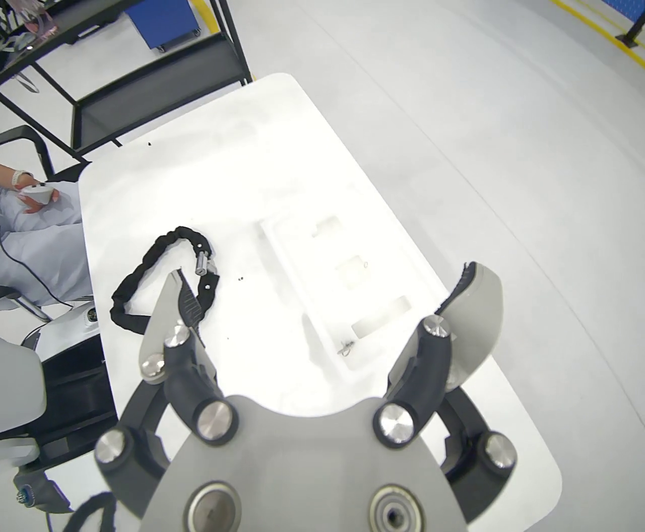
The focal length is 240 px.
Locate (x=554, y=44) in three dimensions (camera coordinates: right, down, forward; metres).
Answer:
(1.584, -1.400, 1.368)

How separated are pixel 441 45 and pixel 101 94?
1901mm

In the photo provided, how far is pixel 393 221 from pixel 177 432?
49.5cm

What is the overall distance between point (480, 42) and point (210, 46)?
165.2 cm

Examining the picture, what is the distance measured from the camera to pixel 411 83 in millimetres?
1352

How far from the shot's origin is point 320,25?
62.61 inches

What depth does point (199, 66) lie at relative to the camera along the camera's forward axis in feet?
3.075

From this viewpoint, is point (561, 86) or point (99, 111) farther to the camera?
point (561, 86)

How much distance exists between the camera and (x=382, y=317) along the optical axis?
1.219 ft

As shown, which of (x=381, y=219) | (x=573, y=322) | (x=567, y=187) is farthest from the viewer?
(x=567, y=187)

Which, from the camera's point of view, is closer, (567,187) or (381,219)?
(381,219)

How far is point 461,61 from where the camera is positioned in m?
1.377

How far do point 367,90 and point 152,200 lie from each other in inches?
53.29

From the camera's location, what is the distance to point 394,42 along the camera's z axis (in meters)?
1.474

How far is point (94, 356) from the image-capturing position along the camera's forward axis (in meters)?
0.717

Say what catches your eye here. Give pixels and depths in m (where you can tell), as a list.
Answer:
- key [347,347]: 0.358 m
- chain lock [139,274]

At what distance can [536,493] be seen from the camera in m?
0.296

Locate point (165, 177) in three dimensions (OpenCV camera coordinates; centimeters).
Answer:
(-33.8, -17.6, 53.1)
